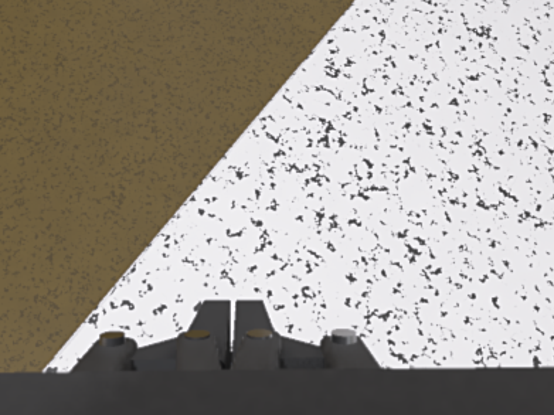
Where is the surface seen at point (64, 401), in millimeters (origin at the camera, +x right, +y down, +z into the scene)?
(-17, 16, 54)

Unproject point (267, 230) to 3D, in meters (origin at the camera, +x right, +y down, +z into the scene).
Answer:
(-0.005, 0.011, 0.331)

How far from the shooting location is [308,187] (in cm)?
34.7

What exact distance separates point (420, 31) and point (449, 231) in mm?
141

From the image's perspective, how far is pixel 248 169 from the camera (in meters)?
0.345

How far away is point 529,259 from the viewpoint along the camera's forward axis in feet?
1.157

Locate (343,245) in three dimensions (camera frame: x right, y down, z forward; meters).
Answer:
(0.034, 0.019, 0.335)

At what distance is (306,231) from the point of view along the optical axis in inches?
13.19

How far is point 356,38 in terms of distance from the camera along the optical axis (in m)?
0.403

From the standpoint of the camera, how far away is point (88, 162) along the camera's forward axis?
4.350ft

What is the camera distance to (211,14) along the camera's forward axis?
1.572 m

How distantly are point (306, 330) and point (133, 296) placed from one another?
8.2cm

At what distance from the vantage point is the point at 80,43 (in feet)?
4.783

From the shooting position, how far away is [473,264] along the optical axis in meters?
0.345
